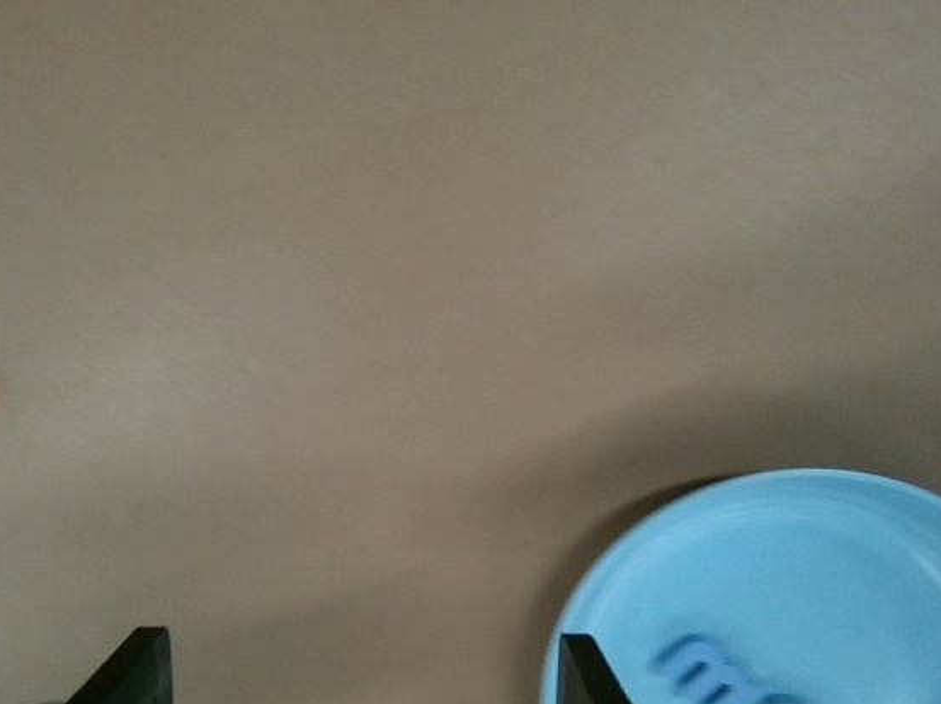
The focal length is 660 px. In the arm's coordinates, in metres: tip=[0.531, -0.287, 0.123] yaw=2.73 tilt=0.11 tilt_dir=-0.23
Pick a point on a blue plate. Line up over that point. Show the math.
Blue plate: pixel (769, 611)
Where the gripper would land: (416, 523)
Error right in the image ≈ 0.150 m
Error up in the image ≈ -0.036 m
Image right, in the arm's axes = (cos(yaw), sin(yaw)) = (cos(2.73), sin(2.73)) = (-0.916, 0.400)
Image up, in the arm's axes = (-sin(yaw), cos(yaw)) = (-0.400, -0.916)
Move = error right × image right + error up × image up = 0.150 × (-0.916, 0.400) + (-0.036) × (-0.400, -0.916) = (-0.123, 0.093) m
Goal = tip + move = (0.531, -0.287) + (-0.123, 0.093) = (0.408, -0.194) m
Distance to move = √((-0.123)² + 0.093²) = 0.154 m
Lined up to begin with (within 0.02 m)? 0.154 ≥ 0.02, so no
